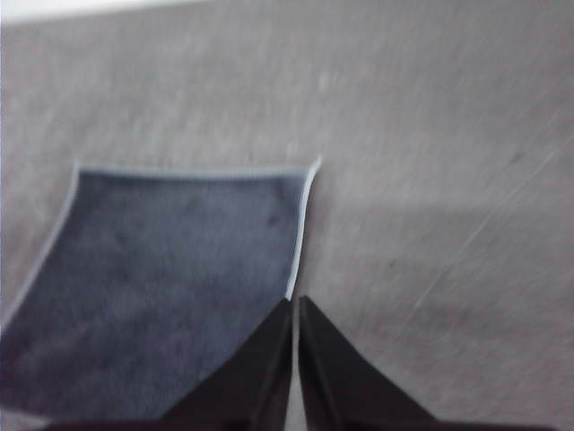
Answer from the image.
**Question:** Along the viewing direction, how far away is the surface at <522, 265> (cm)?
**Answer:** In camera coordinates, the surface at <522, 265> has a depth of 27.5 cm.

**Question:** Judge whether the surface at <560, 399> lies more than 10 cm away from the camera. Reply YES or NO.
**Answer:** YES

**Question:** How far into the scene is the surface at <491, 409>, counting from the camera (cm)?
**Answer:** The distance between the lens and the surface at <491, 409> is 23.8 cm.

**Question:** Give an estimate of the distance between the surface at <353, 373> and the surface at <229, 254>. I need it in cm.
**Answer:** As the crow flies, the surface at <353, 373> to the surface at <229, 254> is 26.4 cm.

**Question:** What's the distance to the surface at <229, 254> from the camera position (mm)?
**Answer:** In camera coordinates, the surface at <229, 254> has a depth of 336 mm.

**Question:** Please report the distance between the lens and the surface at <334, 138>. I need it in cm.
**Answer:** The surface at <334, 138> has a depth from the camera of 37.1 cm.

